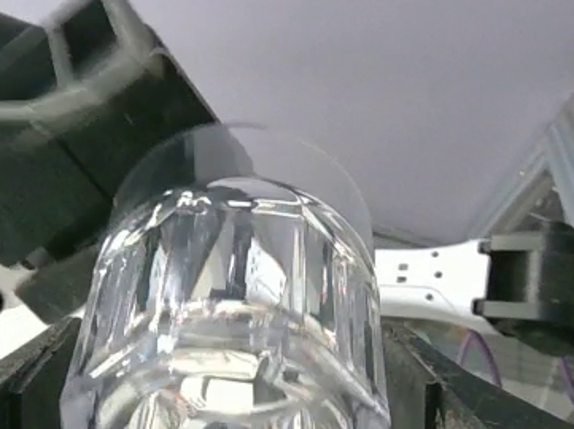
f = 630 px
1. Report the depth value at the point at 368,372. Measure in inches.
approx. 4.6 inches
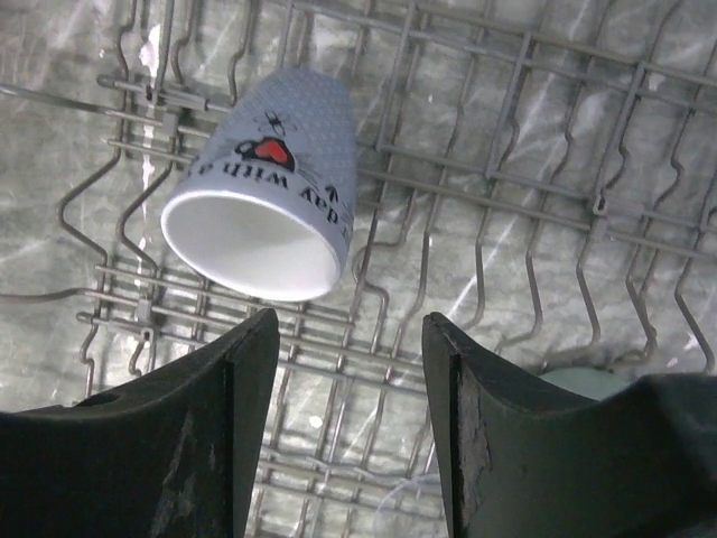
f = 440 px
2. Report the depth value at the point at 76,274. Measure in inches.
approx. 10.1 inches
